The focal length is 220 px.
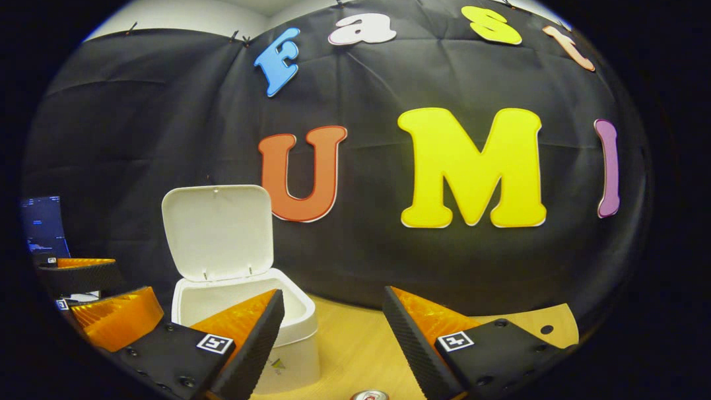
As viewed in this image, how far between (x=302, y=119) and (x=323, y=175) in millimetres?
232

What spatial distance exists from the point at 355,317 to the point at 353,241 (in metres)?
0.292

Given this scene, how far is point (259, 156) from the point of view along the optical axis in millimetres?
701

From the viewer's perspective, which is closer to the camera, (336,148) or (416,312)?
(416,312)

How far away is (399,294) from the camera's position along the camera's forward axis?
0.444 feet

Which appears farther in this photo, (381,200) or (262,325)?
(381,200)

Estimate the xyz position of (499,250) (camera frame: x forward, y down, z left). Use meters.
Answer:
(0.425, 0.141, -0.362)

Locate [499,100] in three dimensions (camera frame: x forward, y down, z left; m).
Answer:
(0.396, -0.288, -0.383)

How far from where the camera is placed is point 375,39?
0.510m

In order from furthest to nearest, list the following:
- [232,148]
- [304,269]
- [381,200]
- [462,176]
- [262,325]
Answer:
[232,148]
[304,269]
[381,200]
[462,176]
[262,325]

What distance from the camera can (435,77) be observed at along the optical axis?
460mm

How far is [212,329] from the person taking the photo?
0.237ft

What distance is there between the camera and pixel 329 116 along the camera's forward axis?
0.585 metres

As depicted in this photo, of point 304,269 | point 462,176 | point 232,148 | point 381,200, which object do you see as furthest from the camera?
point 232,148

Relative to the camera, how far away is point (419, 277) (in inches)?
20.24

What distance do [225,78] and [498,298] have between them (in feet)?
4.805

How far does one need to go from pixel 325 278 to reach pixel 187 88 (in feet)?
3.443

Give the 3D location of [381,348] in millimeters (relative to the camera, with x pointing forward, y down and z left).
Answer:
(420, 438, -81)

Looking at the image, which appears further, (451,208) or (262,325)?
(451,208)

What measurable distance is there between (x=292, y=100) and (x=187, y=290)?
2.300 ft

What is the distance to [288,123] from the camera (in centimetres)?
64.5

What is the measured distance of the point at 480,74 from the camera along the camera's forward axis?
40.6cm

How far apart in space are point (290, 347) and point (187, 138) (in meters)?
0.835
